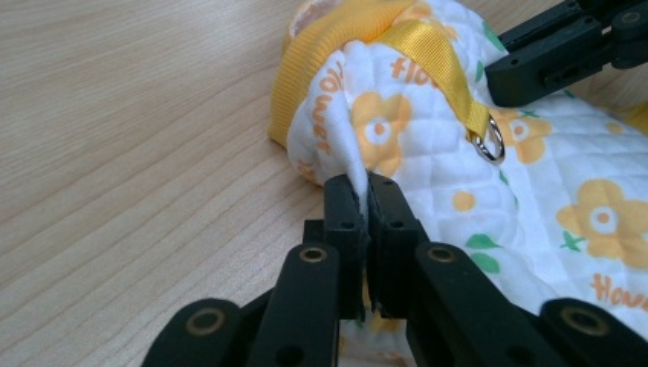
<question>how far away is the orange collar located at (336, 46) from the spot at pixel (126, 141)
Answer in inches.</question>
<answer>Approx. 3.6 in.</answer>
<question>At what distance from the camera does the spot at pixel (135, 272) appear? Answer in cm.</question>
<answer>Approx. 11.1 cm.</answer>
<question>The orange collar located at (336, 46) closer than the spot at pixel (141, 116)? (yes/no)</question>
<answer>Yes.</answer>
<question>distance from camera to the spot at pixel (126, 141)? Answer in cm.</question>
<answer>Approx. 13.2 cm.</answer>
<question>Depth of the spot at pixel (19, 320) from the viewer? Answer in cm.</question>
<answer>Approx. 9.9 cm.</answer>
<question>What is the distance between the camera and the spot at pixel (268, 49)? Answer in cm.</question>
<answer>Approx. 16.9 cm.</answer>
